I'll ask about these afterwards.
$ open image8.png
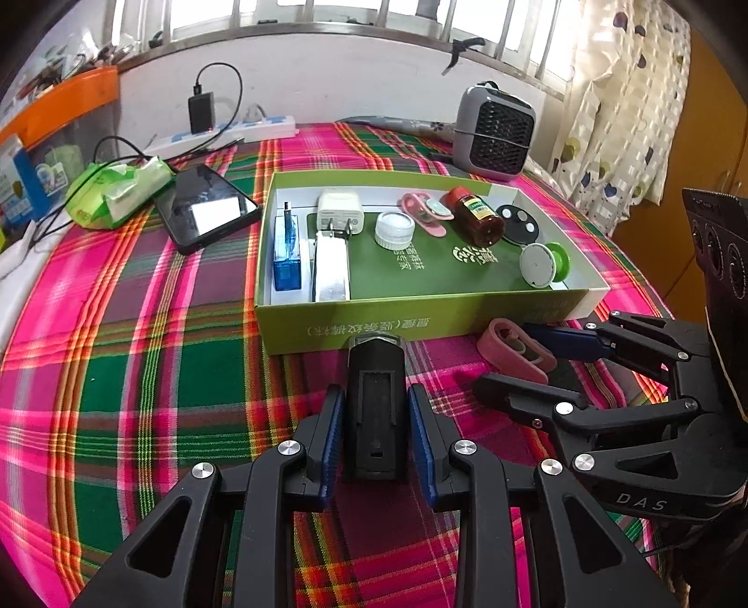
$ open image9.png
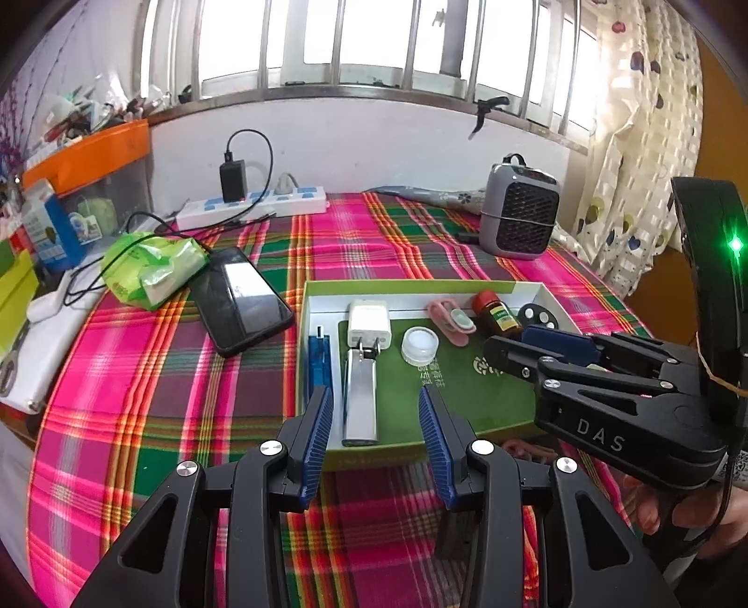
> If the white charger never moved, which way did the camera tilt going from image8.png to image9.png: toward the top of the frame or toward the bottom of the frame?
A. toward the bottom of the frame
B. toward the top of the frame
B. toward the top of the frame
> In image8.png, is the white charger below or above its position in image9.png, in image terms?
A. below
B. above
B. above
